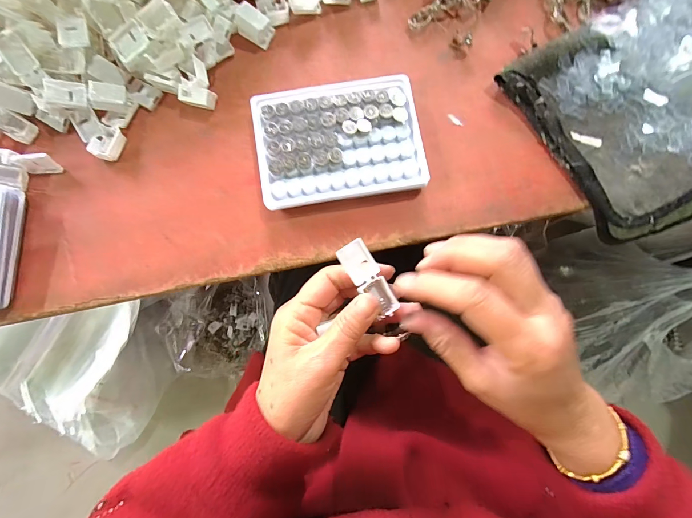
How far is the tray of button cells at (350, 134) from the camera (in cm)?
25.9
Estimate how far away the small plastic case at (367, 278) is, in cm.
21.9
